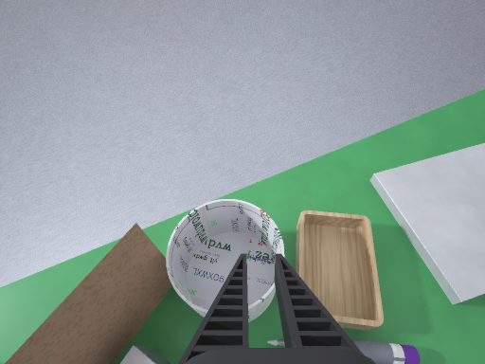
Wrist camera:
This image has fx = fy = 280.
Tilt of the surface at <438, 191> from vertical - 90 degrees
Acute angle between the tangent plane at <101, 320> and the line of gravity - 0 degrees
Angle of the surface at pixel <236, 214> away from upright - 0 degrees
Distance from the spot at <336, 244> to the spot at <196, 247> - 13.7 centimetres
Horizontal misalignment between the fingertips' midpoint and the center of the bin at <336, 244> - 7.5 centimetres
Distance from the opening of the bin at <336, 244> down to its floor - 2.2 centimetres
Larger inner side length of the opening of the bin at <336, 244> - 8.6 centimetres
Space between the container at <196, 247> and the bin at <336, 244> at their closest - 1.6 centimetres
